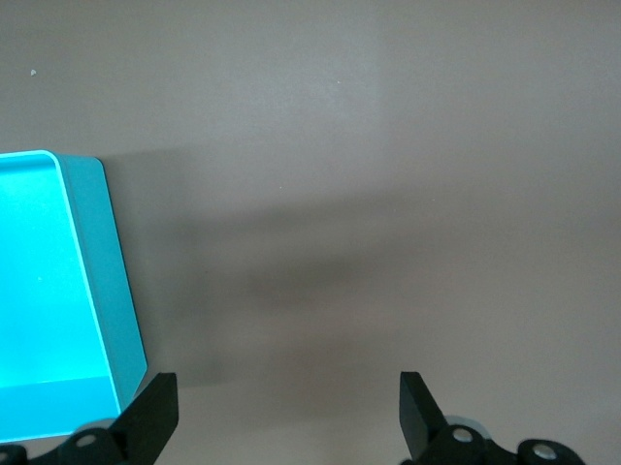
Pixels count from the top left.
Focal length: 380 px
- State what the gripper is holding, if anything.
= The gripper isn't holding anything; there is nothing between its open fingers.
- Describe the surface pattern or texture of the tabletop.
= The tabletop is plain and mostly smooth, with soft shadows and a few tiny specks.
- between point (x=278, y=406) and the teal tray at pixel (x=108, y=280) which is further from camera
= point (x=278, y=406)
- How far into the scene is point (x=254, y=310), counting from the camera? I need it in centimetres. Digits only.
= 51.4
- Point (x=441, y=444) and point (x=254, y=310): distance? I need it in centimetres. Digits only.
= 43.2
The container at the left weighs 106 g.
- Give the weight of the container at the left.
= 106 g
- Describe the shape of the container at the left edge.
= It looks like an open rectangular box with raised sides and rounded corners, partly cut off by the photo's edge.
